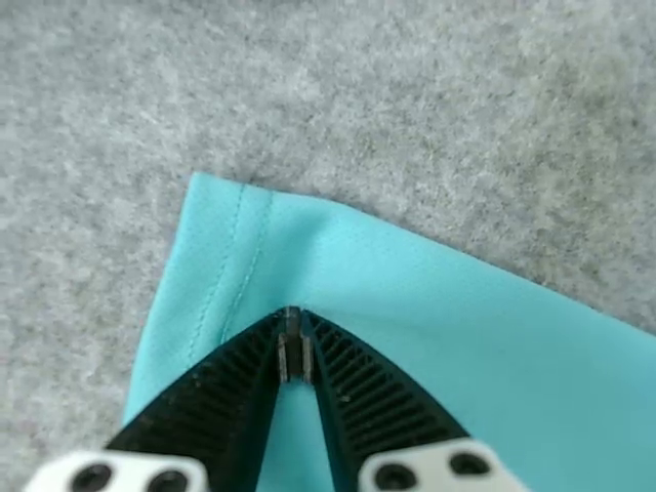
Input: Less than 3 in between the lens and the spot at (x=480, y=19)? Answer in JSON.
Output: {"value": false}
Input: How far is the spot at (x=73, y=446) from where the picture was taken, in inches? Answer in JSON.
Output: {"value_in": 4.9}
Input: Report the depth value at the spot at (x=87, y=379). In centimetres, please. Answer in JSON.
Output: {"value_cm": 12.2}
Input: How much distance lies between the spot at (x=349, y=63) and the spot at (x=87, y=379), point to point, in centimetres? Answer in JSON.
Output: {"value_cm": 10.6}
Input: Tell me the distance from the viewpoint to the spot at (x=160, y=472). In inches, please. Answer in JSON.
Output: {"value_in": 2.9}
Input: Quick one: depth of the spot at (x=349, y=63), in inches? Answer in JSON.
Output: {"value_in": 4.7}
